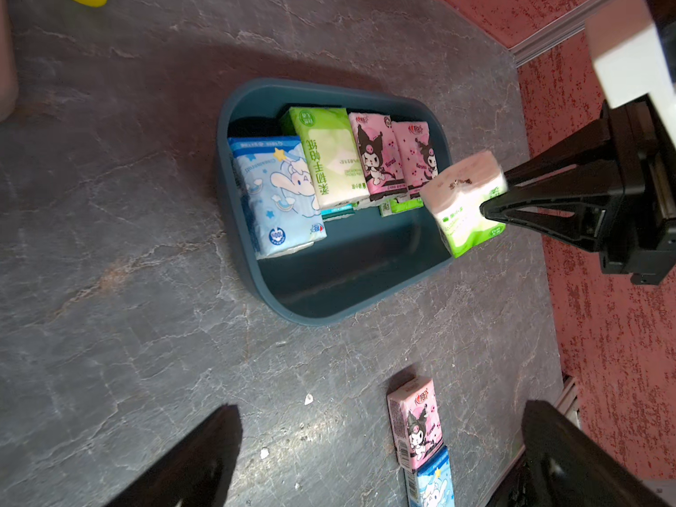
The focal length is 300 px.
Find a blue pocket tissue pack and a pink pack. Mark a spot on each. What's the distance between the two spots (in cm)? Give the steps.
Blue pocket tissue pack: pixel (272, 170), depth ~ 19.9 cm
Pink pack: pixel (414, 412), depth ~ 31.2 cm
Gap in the image plane ~ 23.4 cm
Depth gap = 31.2 - 19.9 = 11.3 cm
Straight-line distance = sqrt(gap in the image plane**2 + depth gap**2) = sqrt(23.4**2 + 11.3**2) = 26.0 cm
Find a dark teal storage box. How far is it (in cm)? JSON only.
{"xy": [375, 253], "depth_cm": 33.1}
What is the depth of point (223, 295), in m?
0.229
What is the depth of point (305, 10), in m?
0.307
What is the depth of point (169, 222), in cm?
21.0
